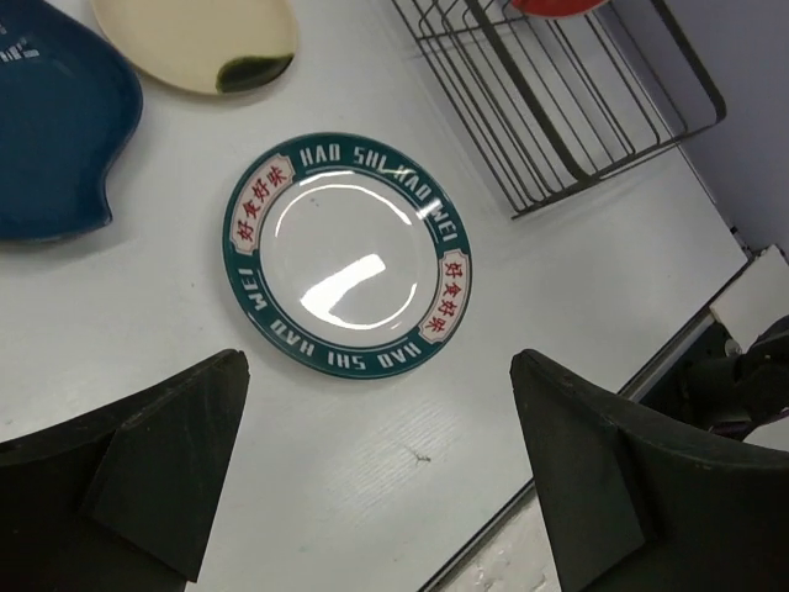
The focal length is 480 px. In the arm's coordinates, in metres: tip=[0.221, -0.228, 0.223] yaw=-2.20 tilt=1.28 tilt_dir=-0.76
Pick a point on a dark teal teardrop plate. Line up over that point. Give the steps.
Dark teal teardrop plate: at (69, 91)
Where the gripper would land: (272, 427)
Error right in the picture: about -0.156 m
Error up in the picture: about 0.206 m
Picture right, in the arm's axes = (cos(yaw), sin(yaw)) = (cos(-2.20), sin(-2.20)) = (-0.589, -0.808)
Picture up, in the arm's axes = (-sin(yaw), cos(yaw)) = (0.808, -0.589)
Move = error right * picture right + error up * picture up = -0.156 * (-0.589, -0.808) + 0.206 * (0.808, -0.589) = (0.258, 0.005) m
New position = tip + move = (0.221, -0.228) + (0.258, 0.005) = (0.479, -0.223) m
Distance to move = sqrt(0.258^2 + 0.005^2) = 0.258 m
Lined up to begin with (within 0.02 m)? 0.258 >= 0.02, so no
